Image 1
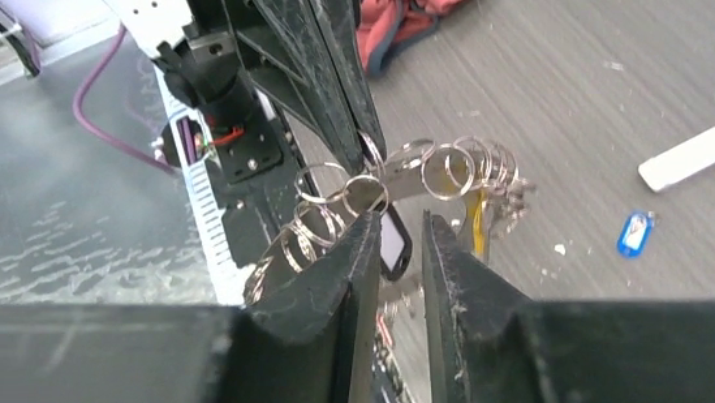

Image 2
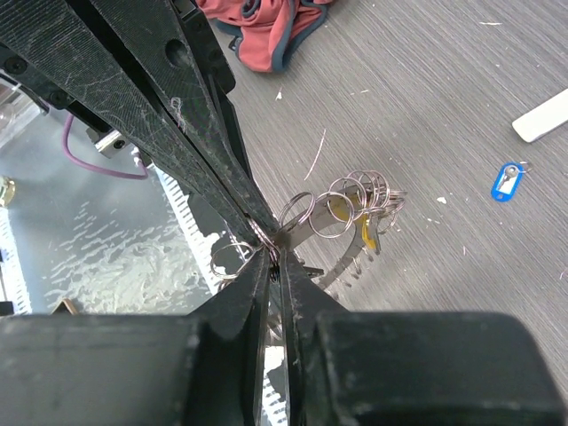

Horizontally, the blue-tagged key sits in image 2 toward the right.
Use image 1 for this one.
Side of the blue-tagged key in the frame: right.
